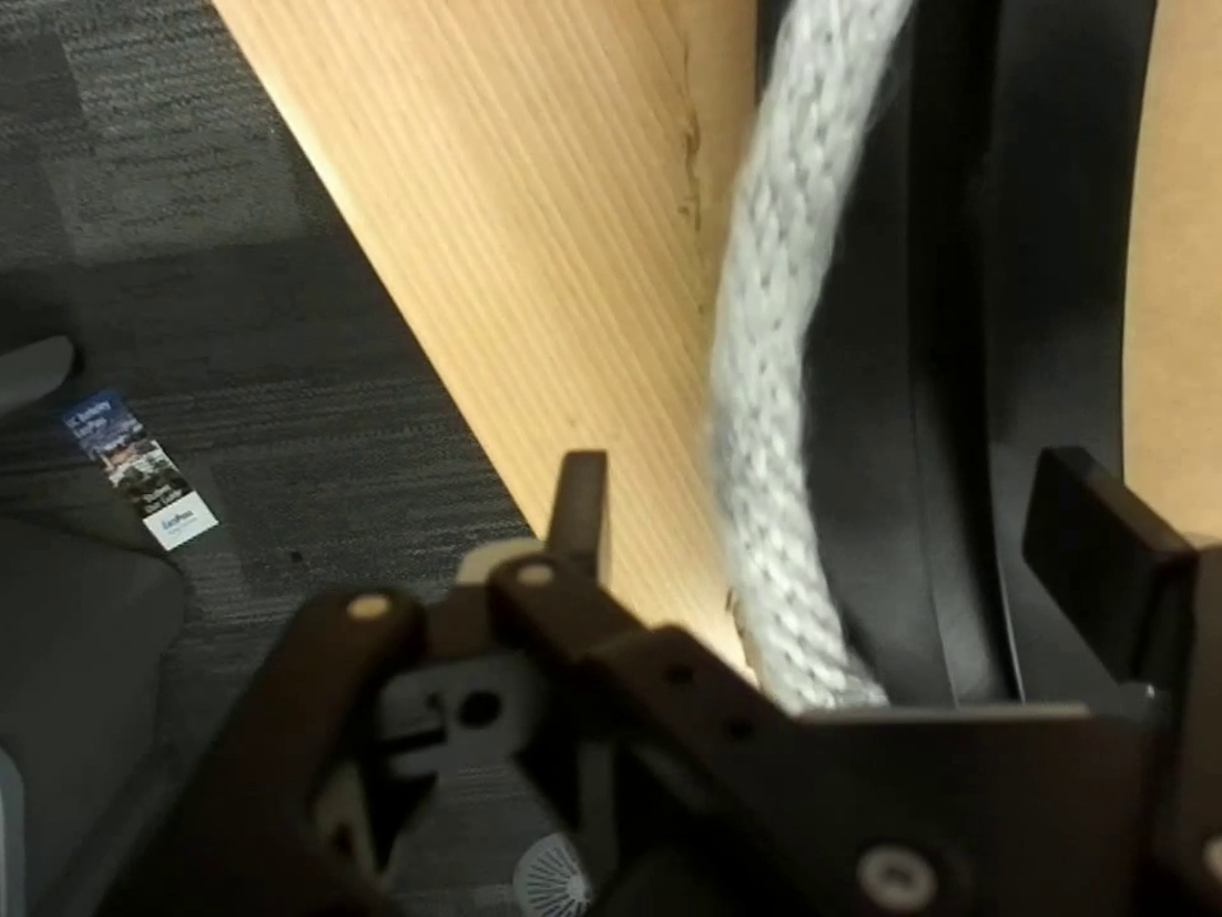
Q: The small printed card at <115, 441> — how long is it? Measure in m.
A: 0.218 m, roughly.
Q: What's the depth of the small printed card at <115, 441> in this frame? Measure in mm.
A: That's 1213 mm.
